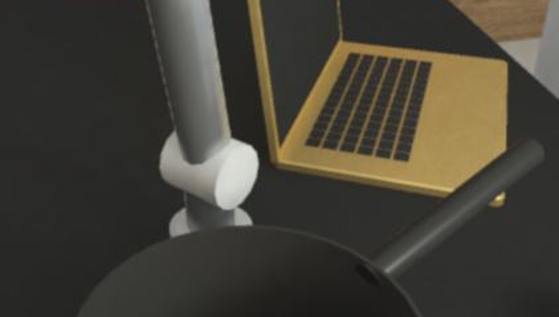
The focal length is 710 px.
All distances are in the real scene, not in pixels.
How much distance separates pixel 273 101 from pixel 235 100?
0.173m

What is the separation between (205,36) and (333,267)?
180 millimetres

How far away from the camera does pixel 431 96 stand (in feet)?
2.906

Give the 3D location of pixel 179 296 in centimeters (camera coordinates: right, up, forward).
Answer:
(-7.0, -9.5, 49.3)

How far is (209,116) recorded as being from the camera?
531 mm

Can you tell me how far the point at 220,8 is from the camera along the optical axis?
1.172 meters

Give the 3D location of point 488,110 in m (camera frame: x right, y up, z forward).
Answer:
(0.244, 0.056, 0.856)

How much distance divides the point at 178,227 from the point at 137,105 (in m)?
0.305

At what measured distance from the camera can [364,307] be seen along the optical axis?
47.2cm

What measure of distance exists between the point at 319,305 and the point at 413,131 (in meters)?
0.355

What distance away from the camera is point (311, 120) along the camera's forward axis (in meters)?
0.827

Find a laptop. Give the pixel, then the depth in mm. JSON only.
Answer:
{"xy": [360, 86], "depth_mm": 901}

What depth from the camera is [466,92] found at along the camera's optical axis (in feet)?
2.943

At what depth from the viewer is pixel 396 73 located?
937 mm

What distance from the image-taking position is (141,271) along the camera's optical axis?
1.505 ft
